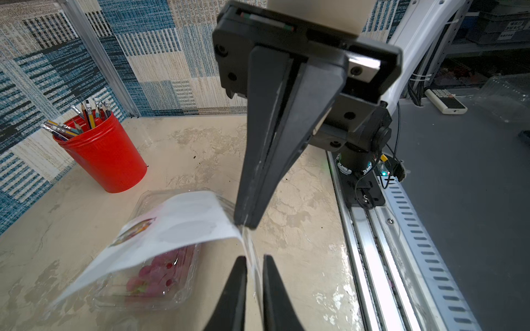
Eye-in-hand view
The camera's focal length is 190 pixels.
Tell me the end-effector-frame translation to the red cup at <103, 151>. 0.313 m left, 0.069 m down, 0.287 m forward
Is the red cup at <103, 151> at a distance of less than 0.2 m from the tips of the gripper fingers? nope
